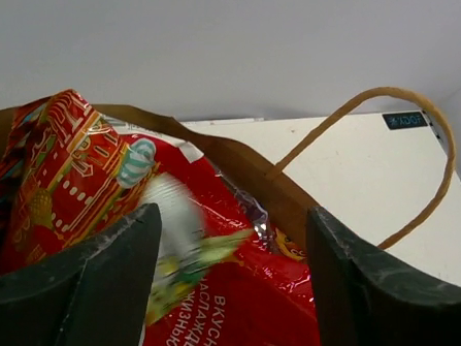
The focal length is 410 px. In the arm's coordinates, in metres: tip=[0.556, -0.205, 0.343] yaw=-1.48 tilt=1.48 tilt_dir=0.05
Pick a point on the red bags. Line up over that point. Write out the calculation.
Red bags: at (233, 331)
Where the gripper would land: (176, 276)
Error right in the picture ≈ 0.039 m
Error up in the picture ≈ -0.020 m
Picture right, in the arm's axes = (cos(yaw), sin(yaw)) = (cos(-1.48), sin(-1.48)) = (0.091, -0.996)
Picture up, in the arm's axes = (-sin(yaw), cos(yaw)) = (0.996, 0.091)
Move = error right × picture right + error up × picture up = 0.039 × (0.091, -0.996) + (-0.020) × (0.996, 0.091) = (-0.016, -0.041) m
Goal = tip + move = (0.556, -0.205) + (-0.016, -0.041) = (0.540, -0.246) m
Length of the move = √((-0.016)² + (-0.041)²) = 0.044 m
Lined up to begin with (within 0.02 m)? 0.044 ≥ 0.02, so no
